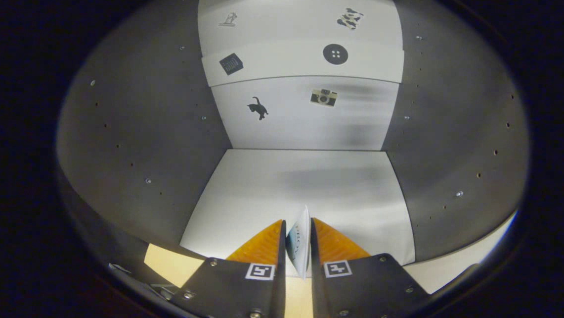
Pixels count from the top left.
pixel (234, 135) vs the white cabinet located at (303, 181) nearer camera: The white cabinet located at (303, 181).
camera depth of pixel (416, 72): 13.1 cm.
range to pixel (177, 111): 19.7 cm.
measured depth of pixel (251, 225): 20.5 cm.
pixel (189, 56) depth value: 18.3 cm.
